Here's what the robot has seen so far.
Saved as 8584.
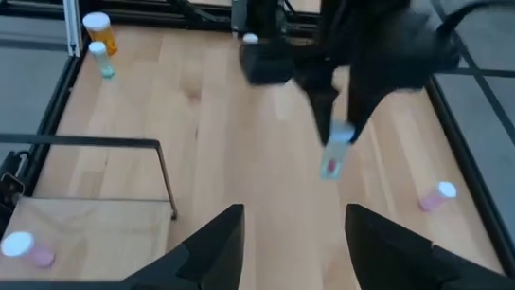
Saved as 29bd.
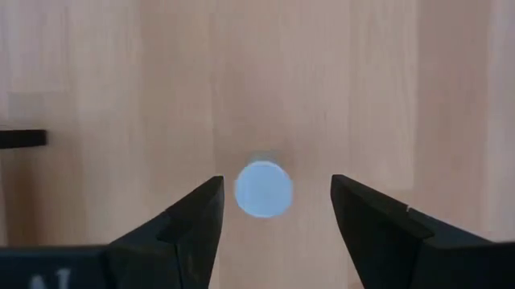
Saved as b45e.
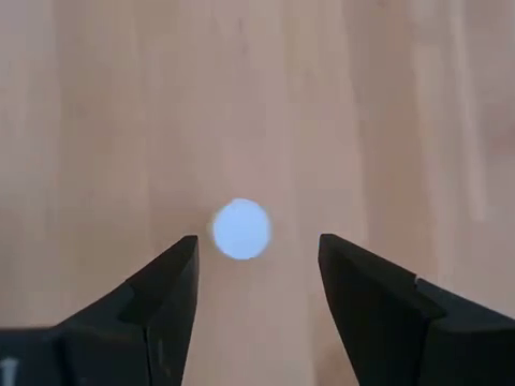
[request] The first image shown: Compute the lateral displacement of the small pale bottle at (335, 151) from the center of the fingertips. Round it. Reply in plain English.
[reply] The left/right displacement of the small pale bottle at (335, 151) relative to the tool tip is 0.06 metres right.
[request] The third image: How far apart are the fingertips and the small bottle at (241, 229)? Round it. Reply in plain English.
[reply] Distance from the claw tips to the small bottle at (241, 229) is estimated at 0.05 metres.
